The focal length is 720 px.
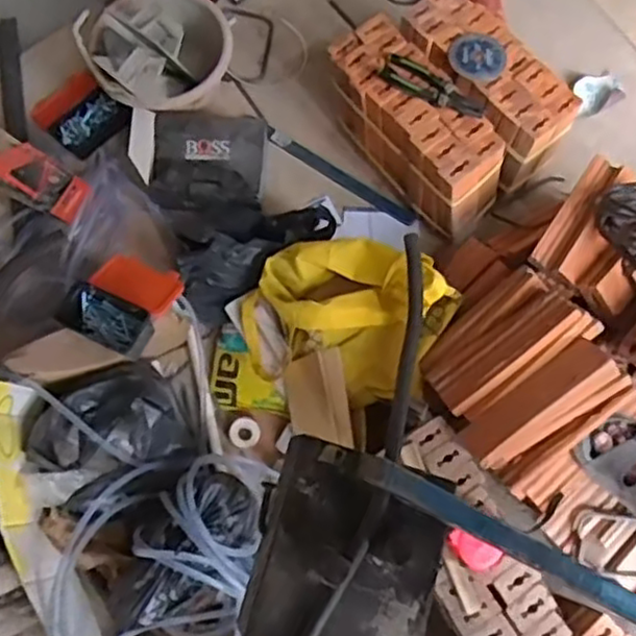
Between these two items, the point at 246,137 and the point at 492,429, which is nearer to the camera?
the point at 492,429

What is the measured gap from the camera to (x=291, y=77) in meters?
1.521

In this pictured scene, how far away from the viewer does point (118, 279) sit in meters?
1.186

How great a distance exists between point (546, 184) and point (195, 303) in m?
0.730

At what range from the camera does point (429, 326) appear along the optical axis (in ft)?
3.849

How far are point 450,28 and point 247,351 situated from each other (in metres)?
0.674

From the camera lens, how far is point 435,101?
3.942ft

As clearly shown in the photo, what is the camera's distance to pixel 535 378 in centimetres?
105.0

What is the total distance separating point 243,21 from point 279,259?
59.0 centimetres

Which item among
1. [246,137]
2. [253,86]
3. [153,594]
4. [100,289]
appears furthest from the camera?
[253,86]

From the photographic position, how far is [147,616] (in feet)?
3.440

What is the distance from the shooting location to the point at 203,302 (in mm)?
1309

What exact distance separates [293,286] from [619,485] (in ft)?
1.976

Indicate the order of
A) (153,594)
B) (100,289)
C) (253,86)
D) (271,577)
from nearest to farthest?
(271,577) → (153,594) → (100,289) → (253,86)

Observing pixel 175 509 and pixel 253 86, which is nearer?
pixel 175 509

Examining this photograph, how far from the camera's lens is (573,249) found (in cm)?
110.2

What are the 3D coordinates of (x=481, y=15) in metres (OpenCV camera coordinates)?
(0.289, -0.536, 1.244)

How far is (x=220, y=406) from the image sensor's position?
129.3cm

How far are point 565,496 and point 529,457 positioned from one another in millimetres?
100

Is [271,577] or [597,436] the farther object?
[597,436]

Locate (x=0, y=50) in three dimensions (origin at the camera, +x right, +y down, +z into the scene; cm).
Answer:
(-65.0, -55.0, 148.9)

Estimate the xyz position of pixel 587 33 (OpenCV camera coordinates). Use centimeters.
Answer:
(57.1, -60.2, 148.0)

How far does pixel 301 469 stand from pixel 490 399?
2.501 feet
